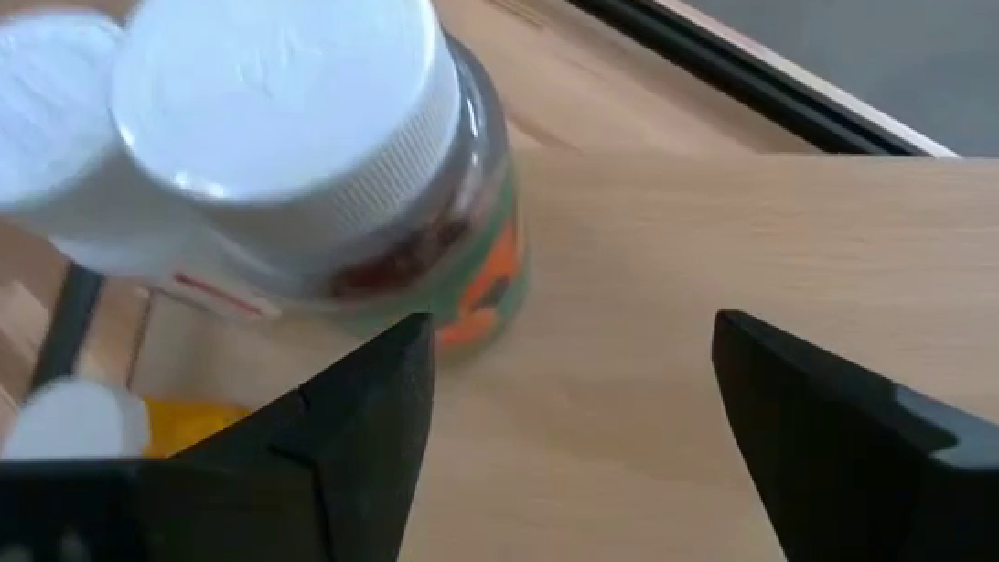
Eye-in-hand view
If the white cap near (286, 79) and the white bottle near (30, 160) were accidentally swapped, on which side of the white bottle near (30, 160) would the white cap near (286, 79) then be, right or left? left
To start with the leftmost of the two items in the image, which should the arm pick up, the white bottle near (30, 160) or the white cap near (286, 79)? the white bottle
